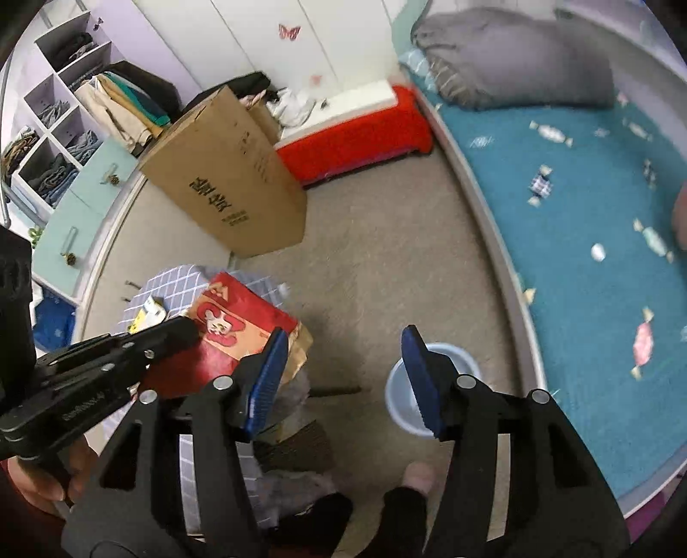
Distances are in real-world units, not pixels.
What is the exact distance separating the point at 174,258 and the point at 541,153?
1508mm

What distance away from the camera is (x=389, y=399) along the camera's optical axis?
616 millimetres

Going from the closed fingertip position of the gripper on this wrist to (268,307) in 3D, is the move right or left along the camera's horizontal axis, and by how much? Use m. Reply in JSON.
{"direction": "left", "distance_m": 0.054}

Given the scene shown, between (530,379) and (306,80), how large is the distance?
5.450ft

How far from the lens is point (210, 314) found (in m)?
0.156

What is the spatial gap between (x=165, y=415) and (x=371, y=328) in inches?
38.73

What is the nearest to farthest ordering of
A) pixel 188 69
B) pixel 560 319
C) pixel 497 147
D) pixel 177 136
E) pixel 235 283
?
pixel 235 283
pixel 560 319
pixel 497 147
pixel 177 136
pixel 188 69

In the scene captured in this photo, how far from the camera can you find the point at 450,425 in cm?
6.3

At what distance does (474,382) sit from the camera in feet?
0.251

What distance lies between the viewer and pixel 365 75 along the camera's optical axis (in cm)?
123.4

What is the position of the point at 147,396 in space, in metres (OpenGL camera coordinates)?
(-0.065, -0.043, -0.060)

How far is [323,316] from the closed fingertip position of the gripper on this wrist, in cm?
100.6

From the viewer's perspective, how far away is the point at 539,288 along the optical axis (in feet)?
1.481

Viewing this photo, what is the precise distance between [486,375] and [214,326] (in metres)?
0.894

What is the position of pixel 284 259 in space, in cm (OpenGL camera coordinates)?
(-31.8, 2.4, -136.0)

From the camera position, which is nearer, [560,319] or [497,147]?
[560,319]

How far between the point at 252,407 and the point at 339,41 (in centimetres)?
158.0

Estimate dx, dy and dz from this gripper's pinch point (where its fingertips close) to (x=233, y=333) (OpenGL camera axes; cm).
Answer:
(-7.4, -0.8, -2.7)

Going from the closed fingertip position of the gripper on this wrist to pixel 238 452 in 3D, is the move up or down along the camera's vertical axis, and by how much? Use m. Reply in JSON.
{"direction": "down", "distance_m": 0.199}

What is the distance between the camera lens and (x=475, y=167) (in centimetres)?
68.1

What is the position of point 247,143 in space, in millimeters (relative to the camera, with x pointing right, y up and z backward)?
(-426, 526, -1012)

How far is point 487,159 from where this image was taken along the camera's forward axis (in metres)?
0.669

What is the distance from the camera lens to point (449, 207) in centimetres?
114.4

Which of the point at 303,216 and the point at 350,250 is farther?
the point at 303,216

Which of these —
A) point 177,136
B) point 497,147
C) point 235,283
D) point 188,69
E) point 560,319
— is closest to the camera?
point 235,283

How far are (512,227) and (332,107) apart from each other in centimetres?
113.0

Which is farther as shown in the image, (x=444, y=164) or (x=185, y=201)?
(x=444, y=164)
